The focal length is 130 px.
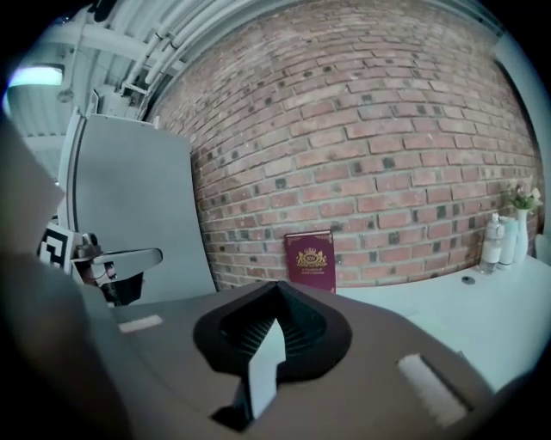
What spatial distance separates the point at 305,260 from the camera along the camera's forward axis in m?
0.404

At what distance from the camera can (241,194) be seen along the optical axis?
528 millimetres

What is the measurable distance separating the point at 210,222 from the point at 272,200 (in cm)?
37.6

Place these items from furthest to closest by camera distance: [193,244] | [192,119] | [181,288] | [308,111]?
1. [192,119]
2. [193,244]
3. [181,288]
4. [308,111]

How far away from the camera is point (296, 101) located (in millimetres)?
376

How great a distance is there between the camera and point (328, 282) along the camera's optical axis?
0.382m

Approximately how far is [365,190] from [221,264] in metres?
0.722

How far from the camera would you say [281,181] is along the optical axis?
0.451 metres

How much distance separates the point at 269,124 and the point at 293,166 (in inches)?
7.79

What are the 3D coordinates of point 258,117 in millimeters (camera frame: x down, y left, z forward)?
(-406, 74, 443)

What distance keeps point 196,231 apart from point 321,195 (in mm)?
563

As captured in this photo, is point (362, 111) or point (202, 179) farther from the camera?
point (202, 179)

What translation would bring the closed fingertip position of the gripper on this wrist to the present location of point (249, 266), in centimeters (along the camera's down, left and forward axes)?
(17.1, 12.1, 46.0)

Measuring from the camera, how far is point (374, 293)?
354 mm

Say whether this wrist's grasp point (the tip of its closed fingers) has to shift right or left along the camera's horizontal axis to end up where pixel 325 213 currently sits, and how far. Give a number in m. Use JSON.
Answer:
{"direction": "right", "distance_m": 0.163}

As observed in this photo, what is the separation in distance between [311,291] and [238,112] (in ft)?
2.260

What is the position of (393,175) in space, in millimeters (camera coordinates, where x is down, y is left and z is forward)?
(-128, -352, 303)

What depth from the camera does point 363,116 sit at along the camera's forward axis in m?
0.304

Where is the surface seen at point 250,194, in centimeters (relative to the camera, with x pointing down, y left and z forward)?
(-9.4, 10.9, 51.2)

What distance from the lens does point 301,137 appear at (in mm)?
397

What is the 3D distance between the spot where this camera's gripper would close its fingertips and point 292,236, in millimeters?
309

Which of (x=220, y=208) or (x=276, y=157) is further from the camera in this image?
(x=220, y=208)

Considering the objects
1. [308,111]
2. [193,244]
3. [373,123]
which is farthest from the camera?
[193,244]

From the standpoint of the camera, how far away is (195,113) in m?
0.593

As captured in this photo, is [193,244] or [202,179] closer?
[193,244]

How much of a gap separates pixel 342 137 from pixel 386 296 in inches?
22.04

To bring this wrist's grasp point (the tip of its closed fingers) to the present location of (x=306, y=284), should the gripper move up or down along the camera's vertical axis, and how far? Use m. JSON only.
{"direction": "down", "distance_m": 0.177}
